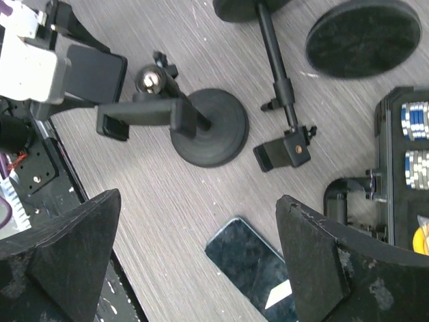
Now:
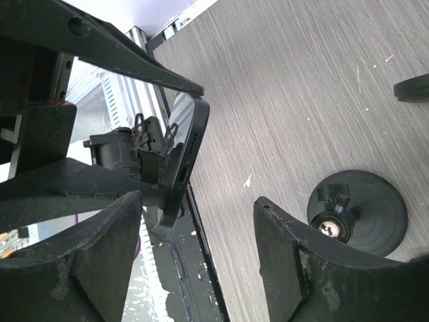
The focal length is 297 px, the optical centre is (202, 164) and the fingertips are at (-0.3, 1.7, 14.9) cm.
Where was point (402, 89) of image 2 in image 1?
[218, 4]
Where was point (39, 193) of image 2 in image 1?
out of view
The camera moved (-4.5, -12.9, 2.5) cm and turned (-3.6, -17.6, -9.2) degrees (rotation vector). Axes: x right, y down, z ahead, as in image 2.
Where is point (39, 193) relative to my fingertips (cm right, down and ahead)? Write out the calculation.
Match in image 1: out of view, so can't triangulate
Estimated depth ≈ 15.2 cm
Right of the camera = (x - centre x) * depth / focal length = (39 - 202) * 15.2 / 297 = -8.3 cm
Down from the camera = (y - centre y) * depth / focal length = (193 - 164) * 15.2 / 297 = 1.5 cm
From the fingertips = (right, down, depth) - fingertips = (-8.3, 1.5, 15.2) - (-0.3, 1.7, 14.9) = (-8.0, -0.2, 0.3) cm
Between the fingers? no
